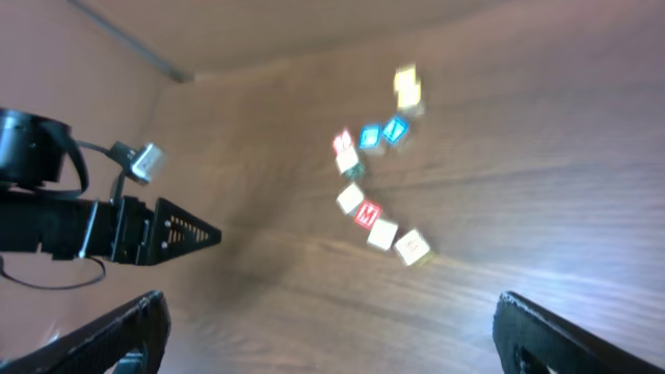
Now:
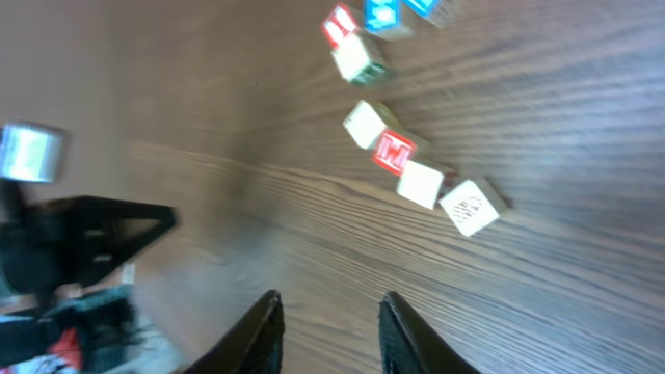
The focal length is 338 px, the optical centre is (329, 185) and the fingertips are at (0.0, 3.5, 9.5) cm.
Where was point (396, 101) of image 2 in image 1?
[370, 190]
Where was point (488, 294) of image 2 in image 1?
[421, 315]
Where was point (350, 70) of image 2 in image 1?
[344, 167]
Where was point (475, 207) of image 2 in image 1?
[416, 245]
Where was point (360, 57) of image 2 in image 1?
[352, 160]
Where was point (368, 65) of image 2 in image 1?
[356, 166]
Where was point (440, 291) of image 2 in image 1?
[388, 317]
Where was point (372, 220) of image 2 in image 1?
[343, 269]
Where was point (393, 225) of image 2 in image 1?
[358, 271]
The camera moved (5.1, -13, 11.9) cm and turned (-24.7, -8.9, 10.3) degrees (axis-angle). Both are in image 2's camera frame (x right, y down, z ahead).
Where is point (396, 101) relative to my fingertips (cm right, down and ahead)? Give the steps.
Match in image 1: (370, 190)
Lens distortion: small
With the camera's turn undone = (370, 190) rotated by (24.7, 8.9, -10.3) degrees = (418, 19)
Disparity in y = 19 − 101 = -82 px
Pixels from centre = 19 − 185 = -166 px
Depth = (focal length × move down − pixels from centre × move ahead) ÷ disparity = (338 × (-13) − (-166) × 11.9) ÷ (-82) = (-4394 − (-1975.4)) ÷ (-82) = -2418.6 ÷ (-82) = 29.5 cm
Right of the camera = (x − centre x) × depth ÷ focal length = (396 − 329) × 29.5 ÷ 338 = 5.8 cm
Down from the camera = (y − centre y) × depth ÷ focal length = (101 − 185) × 29.5 ÷ 338 = -7.3 cm
Offset = (right, down, depth) − fingertips = (5.8, -7.3, 29.5) − (0.0, 3.5, 9.5) = (5.8, -10.8, 20.0) cm
Between the fingers? no
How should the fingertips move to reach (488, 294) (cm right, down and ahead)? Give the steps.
Match in image 1: (421, 315)
Lens distortion: small
With the camera's turn undone = (421, 315) rotated by (24.7, 8.9, -10.3) degrees = (483, 144)
Disparity in y = 144 − 294 = -150 px
Pixels from centre = 144 − 185 = -41 px
Depth = (focal length × move down − pixels from centre × move ahead) ÷ disparity = (338 × (-13) − (-41) × 11.9) ÷ (-150) = (-4394 − (-487.9)) ÷ (-150) = -3906.1 ÷ (-150) = 26.0 cm
Right of the camera ≈ 12.4 cm
Down from the camera ≈ 8.4 cm
Offset = (right, down, depth) − fingertips = (12.4, 8.4, 26.0) − (0.0, 3.5, 9.5) = (12.4, 4.9, 16.5) cm
Between the fingers? no
